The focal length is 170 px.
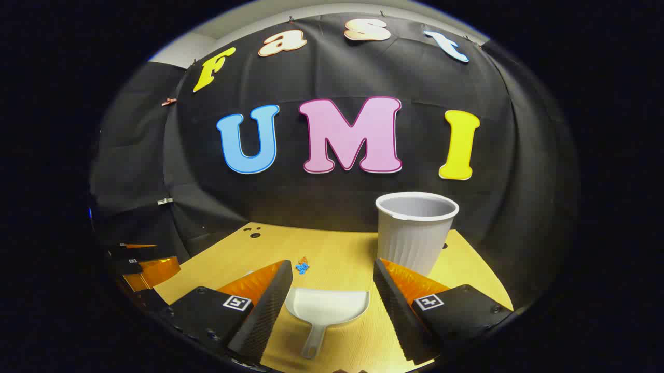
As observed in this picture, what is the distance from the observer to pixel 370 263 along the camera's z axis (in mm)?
510

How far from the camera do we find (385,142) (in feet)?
1.896

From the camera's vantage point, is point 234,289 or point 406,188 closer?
point 234,289

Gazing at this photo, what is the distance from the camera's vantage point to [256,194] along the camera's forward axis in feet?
2.529

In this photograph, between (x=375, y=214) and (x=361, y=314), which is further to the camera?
(x=375, y=214)

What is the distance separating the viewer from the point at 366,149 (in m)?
0.604

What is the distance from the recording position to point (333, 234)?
2.458 feet

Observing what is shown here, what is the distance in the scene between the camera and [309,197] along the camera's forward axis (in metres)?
0.727

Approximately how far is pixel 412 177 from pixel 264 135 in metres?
0.653

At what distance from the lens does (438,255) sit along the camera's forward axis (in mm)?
352

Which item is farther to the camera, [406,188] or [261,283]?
[406,188]

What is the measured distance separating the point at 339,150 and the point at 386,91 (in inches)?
13.11

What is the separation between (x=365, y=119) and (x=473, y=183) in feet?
1.880

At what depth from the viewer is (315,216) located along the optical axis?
76.0 cm

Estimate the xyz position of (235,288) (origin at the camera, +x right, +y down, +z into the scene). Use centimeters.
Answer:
(-6.8, 7.7, 8.1)

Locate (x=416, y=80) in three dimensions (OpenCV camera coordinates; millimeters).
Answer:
(335, -503, 460)

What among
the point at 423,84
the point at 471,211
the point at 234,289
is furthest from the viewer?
the point at 471,211

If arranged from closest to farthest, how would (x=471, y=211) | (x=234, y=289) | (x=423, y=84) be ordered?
(x=234, y=289) → (x=423, y=84) → (x=471, y=211)

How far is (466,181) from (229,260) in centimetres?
105.0

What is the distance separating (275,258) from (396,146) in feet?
2.187

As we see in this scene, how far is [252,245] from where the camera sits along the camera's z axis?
635 millimetres

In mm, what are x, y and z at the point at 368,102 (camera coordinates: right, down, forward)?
(134, -375, 533)

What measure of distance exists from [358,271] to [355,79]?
2.609 feet
